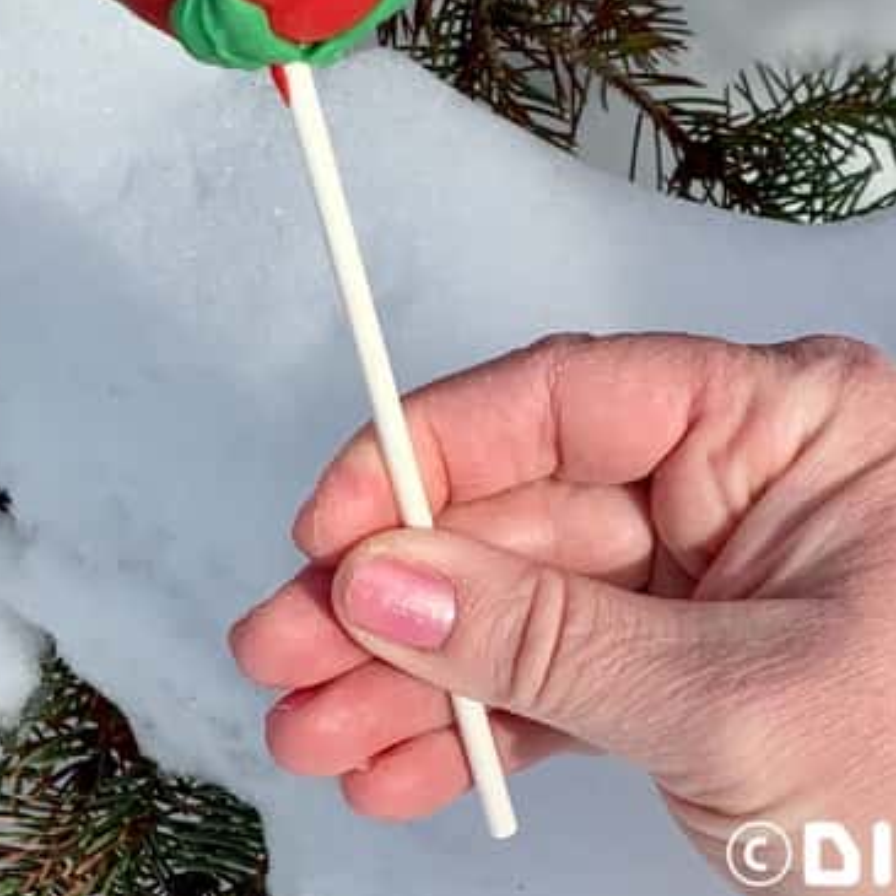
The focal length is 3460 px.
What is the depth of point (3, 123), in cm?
58.4
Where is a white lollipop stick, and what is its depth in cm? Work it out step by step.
Pixel: (386, 403)
Edge pixels: (290, 65), (502, 833)
Size in pixels = sqrt((502 - 290)^2 + (833 - 65)^2) = 797 px
Actual size ≈ 11.7 cm
Depth = focal length * actual size / size in pixels = 3460 * 11.7 / 797 = 50.8 cm
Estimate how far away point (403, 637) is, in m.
0.54
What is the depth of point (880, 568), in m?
0.53
